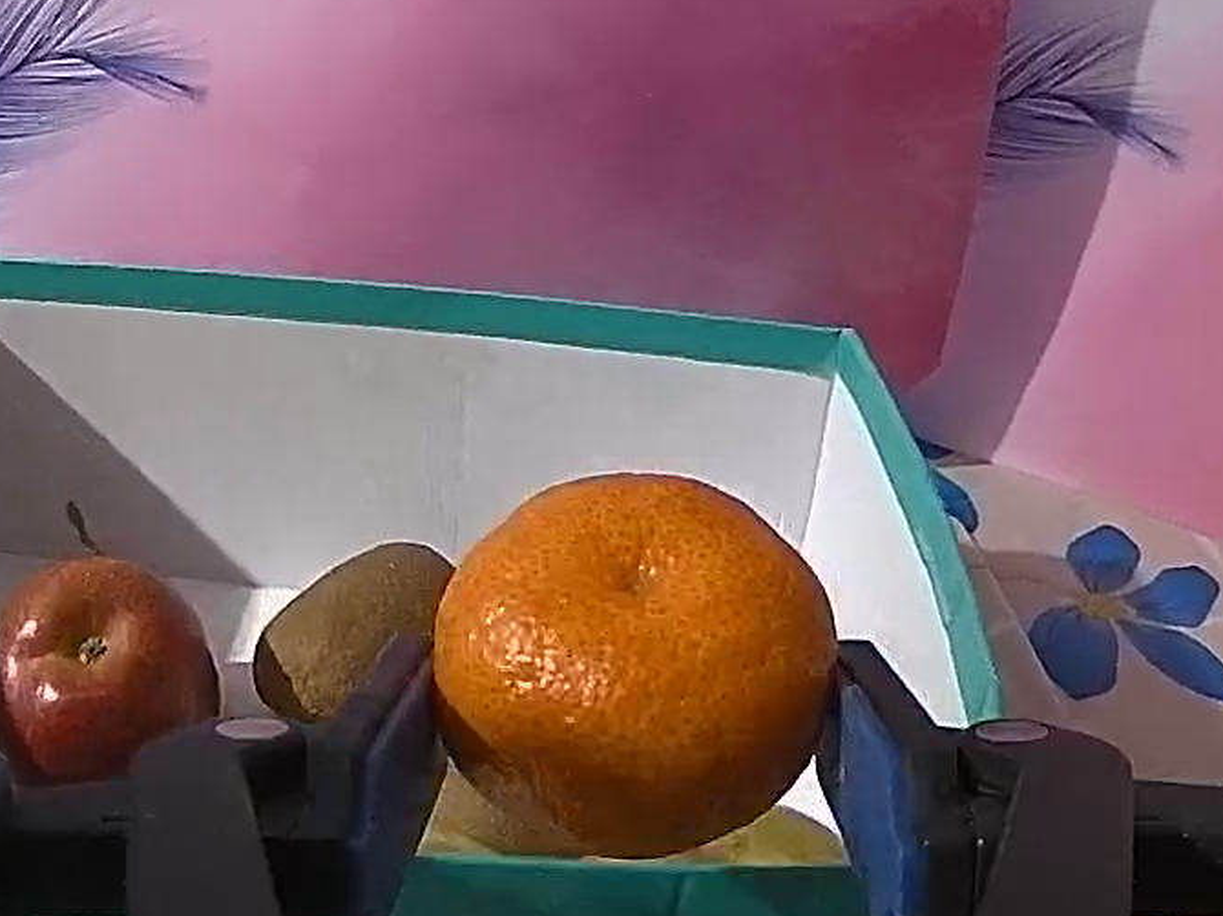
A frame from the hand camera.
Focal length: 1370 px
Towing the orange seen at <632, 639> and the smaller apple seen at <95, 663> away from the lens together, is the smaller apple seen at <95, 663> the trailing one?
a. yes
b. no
b. no
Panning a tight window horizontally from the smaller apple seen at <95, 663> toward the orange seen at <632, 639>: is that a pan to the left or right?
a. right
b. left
a. right
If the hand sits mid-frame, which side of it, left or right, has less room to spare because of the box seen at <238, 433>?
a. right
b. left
b. left
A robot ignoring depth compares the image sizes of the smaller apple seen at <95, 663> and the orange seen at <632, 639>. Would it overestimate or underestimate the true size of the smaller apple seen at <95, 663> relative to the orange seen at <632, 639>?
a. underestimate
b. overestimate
a. underestimate
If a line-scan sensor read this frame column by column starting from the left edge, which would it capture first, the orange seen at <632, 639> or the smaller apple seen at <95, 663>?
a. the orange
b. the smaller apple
b. the smaller apple
